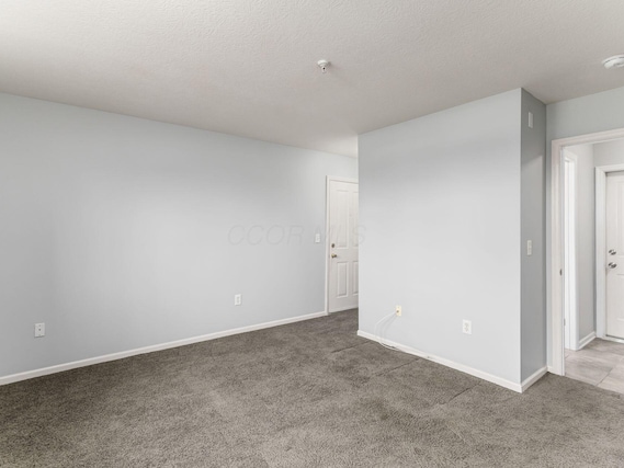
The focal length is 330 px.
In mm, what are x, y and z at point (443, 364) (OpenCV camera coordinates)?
(1262, 1260, 3282)

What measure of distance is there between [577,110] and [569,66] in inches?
29.6

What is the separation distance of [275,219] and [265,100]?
185 centimetres

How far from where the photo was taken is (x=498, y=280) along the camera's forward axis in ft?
9.60

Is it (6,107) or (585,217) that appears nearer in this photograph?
(6,107)

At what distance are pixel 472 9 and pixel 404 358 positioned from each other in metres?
2.93

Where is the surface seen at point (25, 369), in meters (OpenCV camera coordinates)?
(-2.49, 1.18, 2.77)

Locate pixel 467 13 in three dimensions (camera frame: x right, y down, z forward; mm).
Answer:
(829, -1181, 1827)

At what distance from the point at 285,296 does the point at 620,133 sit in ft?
12.4

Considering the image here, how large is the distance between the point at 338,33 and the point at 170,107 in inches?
75.6

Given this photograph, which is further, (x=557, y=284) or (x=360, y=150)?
(x=360, y=150)

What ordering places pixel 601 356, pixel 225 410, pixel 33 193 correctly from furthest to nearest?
pixel 601 356, pixel 33 193, pixel 225 410

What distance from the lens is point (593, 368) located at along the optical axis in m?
3.29

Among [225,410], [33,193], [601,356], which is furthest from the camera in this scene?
[601,356]

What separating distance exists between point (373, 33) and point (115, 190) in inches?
109

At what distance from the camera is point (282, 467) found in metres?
1.84

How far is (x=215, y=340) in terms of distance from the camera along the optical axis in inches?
152

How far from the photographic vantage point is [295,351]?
11.7ft

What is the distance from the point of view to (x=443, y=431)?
87.1 inches

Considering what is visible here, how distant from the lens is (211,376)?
9.60ft

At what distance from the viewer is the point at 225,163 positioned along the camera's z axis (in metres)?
4.03

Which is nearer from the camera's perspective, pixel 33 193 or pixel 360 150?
pixel 33 193

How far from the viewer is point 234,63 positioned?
230 cm
